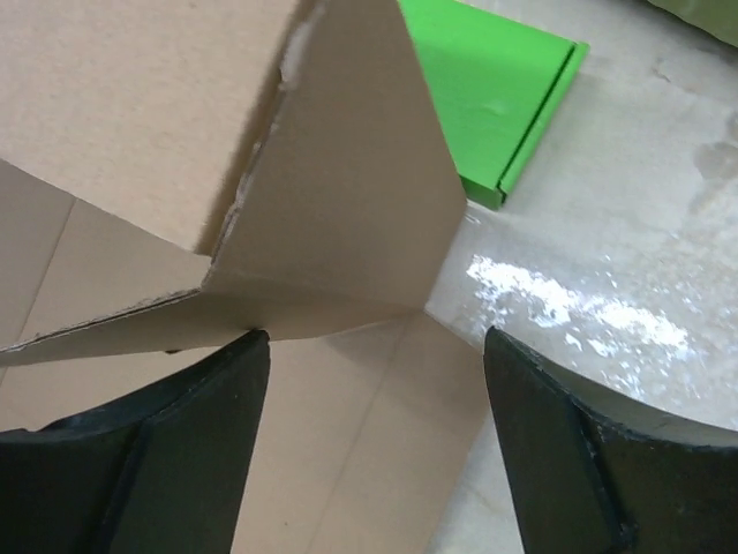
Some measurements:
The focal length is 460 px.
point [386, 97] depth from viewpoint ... 10 cm.
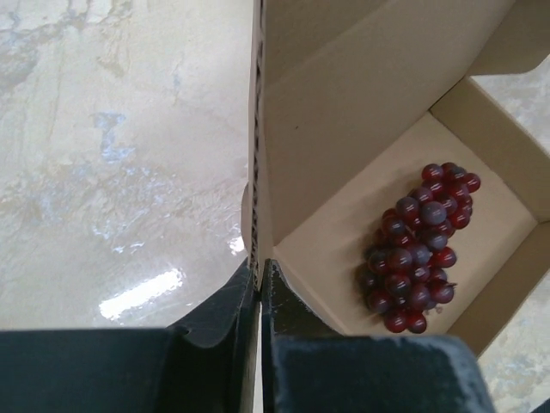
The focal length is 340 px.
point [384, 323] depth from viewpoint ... 31 cm.
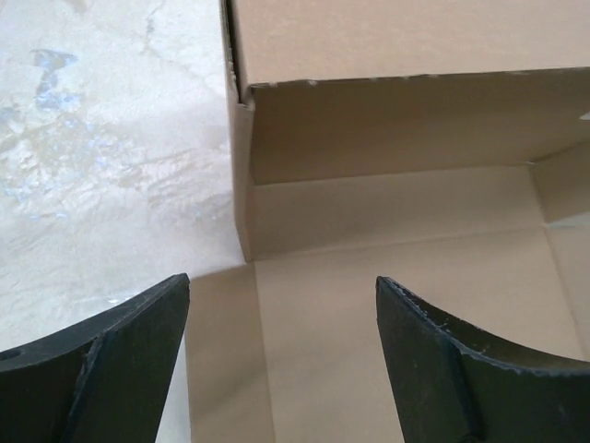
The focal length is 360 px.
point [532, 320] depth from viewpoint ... 28 cm.
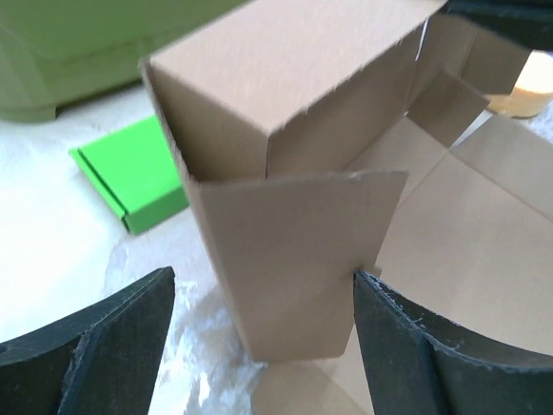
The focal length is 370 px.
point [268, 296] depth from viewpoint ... 16 cm.
